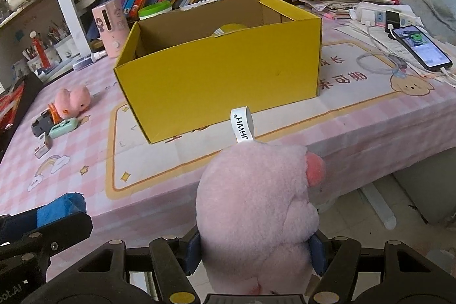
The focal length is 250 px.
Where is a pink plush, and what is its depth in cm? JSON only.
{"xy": [258, 219], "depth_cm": 10.7}
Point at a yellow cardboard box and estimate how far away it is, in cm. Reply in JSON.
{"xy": [183, 78], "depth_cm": 25.5}
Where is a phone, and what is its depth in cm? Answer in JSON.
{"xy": [429, 55], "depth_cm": 39.0}
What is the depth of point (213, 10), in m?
0.38
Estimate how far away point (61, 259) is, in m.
0.27
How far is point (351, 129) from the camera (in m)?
0.30
